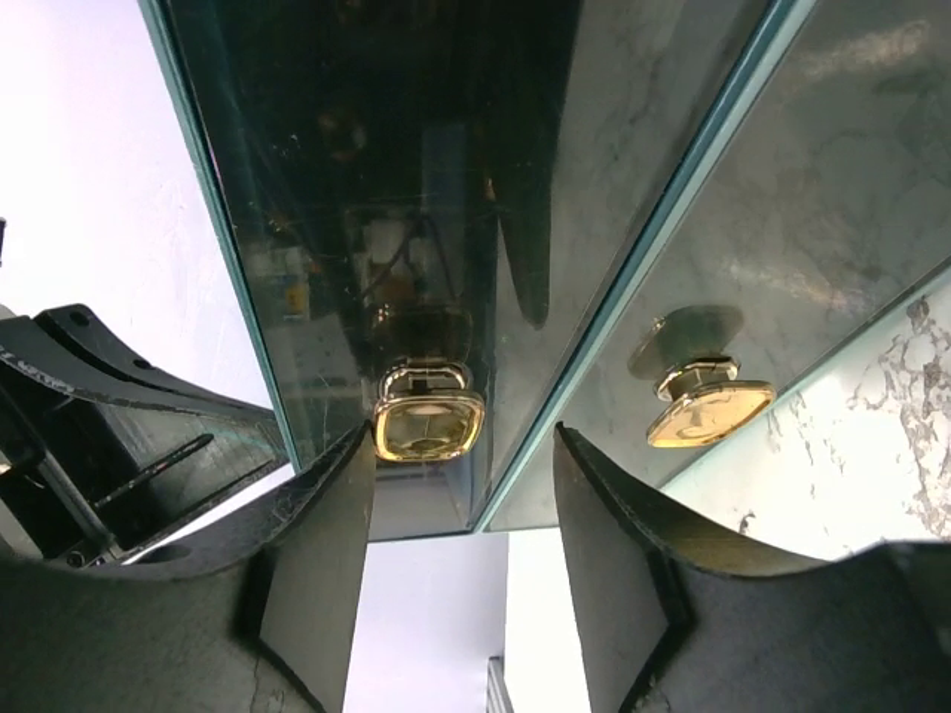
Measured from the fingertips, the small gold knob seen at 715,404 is 7 centimetres away.
